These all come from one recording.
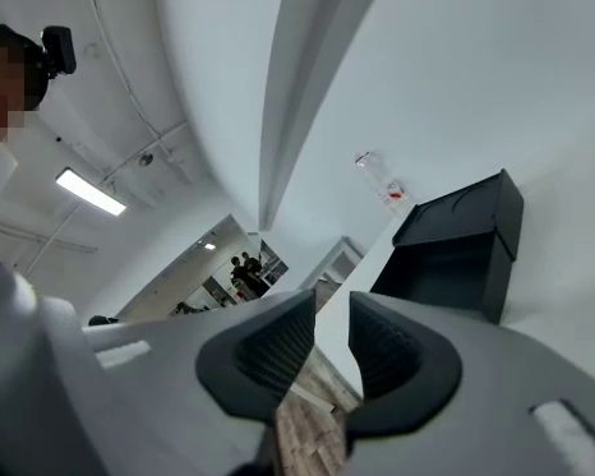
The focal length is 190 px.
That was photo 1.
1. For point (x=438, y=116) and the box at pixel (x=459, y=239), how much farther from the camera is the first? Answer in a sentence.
Measured from the camera, point (x=438, y=116) sits behind the box at pixel (x=459, y=239) by 0.127m.
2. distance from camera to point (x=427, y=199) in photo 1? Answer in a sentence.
Point (x=427, y=199) in photo 1 has a depth from the camera of 0.582m.
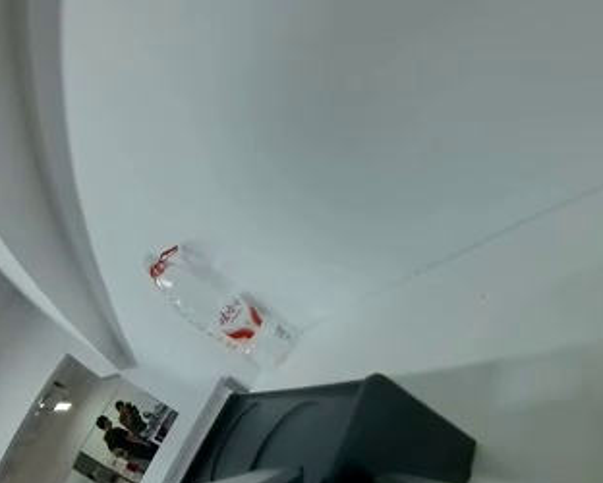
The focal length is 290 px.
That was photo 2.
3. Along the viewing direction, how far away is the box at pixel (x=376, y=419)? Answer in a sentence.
Along the camera's viewing axis, the box at pixel (x=376, y=419) is 0.102m out.
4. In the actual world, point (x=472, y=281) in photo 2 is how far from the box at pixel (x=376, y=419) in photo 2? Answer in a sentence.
The straight-line distance between point (x=472, y=281) in photo 2 and the box at pixel (x=376, y=419) in photo 2 is 0.175m.
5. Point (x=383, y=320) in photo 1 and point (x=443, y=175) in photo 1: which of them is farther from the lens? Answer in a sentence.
Between point (x=383, y=320) in photo 1 and point (x=443, y=175) in photo 1, the more distant from the lens is point (x=443, y=175) in photo 1.
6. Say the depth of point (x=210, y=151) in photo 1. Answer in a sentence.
Relative to the camera, point (x=210, y=151) in photo 1 sits at a depth of 2.115m.
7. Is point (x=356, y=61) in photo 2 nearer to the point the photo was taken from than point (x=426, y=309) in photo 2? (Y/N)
Y
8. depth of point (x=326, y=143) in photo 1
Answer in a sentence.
Point (x=326, y=143) in photo 1 lies at roughly 0.777m from the camera.
